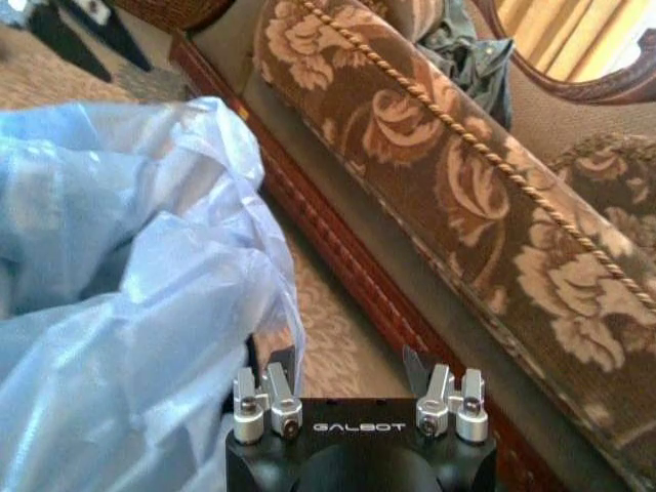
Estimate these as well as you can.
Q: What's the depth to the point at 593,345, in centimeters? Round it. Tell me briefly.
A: The distance between the lens and the point at 593,345 is 50 cm.
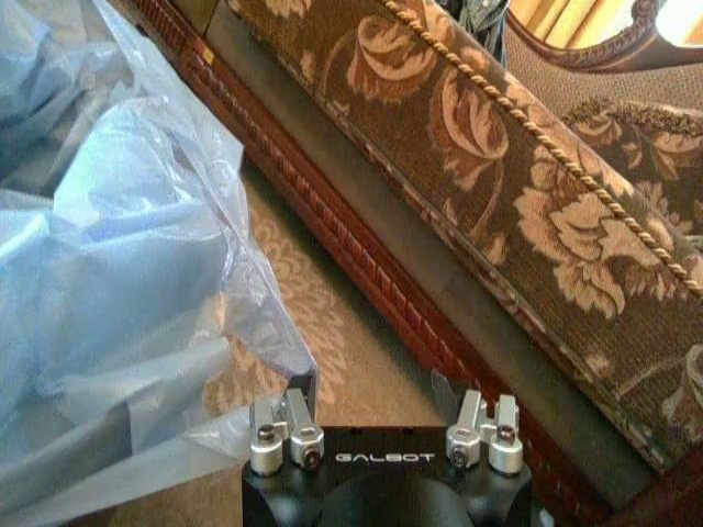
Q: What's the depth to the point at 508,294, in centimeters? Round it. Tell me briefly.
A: The distance between the lens and the point at 508,294 is 54 cm.
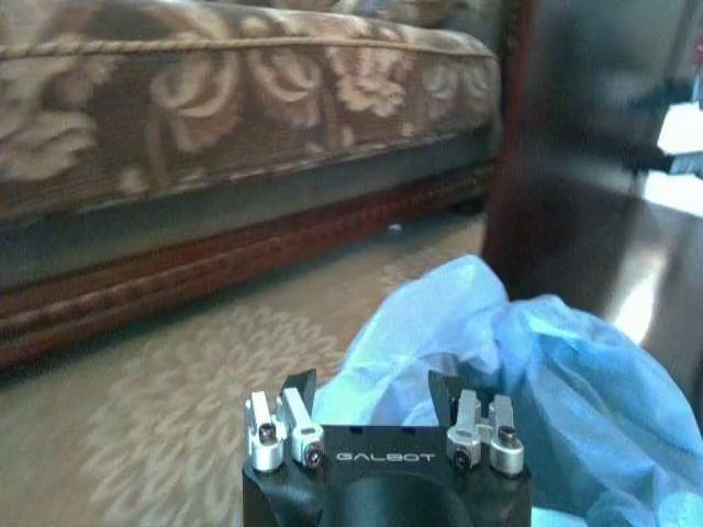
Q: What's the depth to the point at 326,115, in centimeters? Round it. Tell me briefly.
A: The distance between the lens and the point at 326,115 is 70 cm.
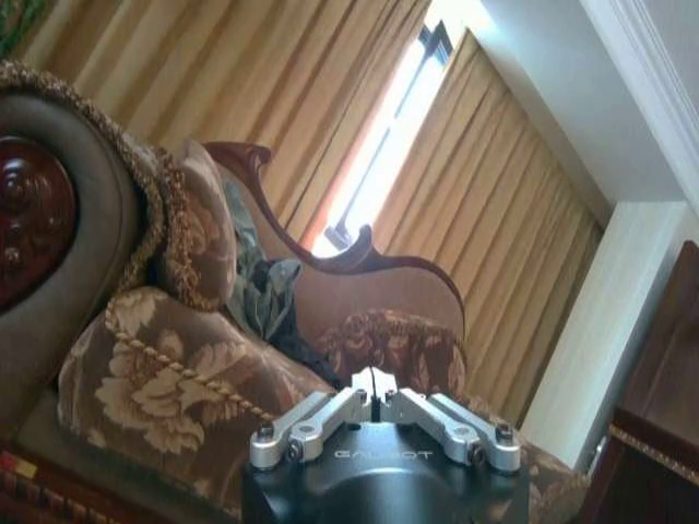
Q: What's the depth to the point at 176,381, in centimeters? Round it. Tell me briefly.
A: The distance between the lens and the point at 176,381 is 65 cm.
